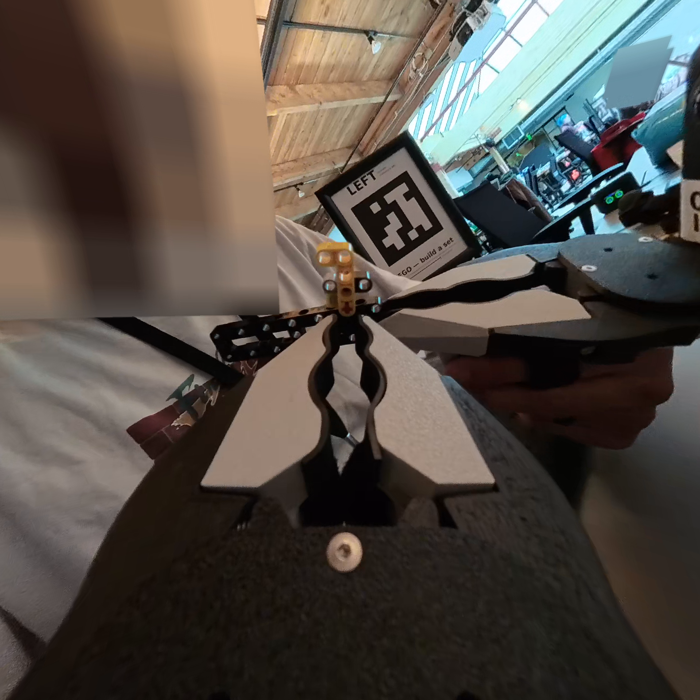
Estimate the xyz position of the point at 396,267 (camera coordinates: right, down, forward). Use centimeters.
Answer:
(10.5, -18.4, 65.6)

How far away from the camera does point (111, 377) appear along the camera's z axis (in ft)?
0.797

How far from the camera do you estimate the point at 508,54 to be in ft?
14.779

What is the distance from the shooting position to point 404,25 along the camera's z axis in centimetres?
381.7

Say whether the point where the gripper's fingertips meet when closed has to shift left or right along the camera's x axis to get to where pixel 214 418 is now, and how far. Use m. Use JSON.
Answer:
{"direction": "left", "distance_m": 0.036}

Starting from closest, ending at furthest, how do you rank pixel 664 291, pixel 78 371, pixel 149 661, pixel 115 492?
pixel 149 661
pixel 664 291
pixel 115 492
pixel 78 371

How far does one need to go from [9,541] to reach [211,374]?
0.160 metres

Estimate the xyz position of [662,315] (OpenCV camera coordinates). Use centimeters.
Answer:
(12.4, -1.3, 11.6)

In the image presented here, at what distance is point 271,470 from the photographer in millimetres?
67

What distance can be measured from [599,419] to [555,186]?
528.4 cm

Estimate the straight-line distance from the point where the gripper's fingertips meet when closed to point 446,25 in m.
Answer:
5.775

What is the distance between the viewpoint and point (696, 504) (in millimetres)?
148

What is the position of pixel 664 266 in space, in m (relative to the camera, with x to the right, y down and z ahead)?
(0.141, -0.037, 0.132)

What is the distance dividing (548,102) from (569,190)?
177.3 cm

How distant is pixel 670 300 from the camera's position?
11.4 centimetres

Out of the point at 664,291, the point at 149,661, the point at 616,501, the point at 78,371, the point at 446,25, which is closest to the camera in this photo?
the point at 149,661

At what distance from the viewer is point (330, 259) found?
0.117m

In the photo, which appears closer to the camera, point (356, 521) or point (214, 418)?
point (214, 418)

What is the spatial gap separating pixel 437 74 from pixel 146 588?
5956mm

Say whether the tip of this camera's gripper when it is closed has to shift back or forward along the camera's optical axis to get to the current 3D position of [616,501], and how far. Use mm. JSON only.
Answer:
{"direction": "forward", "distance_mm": 20}

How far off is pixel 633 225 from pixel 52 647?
0.768 metres

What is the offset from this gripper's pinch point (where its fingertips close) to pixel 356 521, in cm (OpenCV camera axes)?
(0.5, 12.7, 4.0)

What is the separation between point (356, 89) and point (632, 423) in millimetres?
5426

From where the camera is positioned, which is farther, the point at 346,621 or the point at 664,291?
the point at 664,291

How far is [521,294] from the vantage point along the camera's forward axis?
0.142 meters

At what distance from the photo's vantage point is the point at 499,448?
0.072 metres

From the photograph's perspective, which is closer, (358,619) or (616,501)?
(358,619)
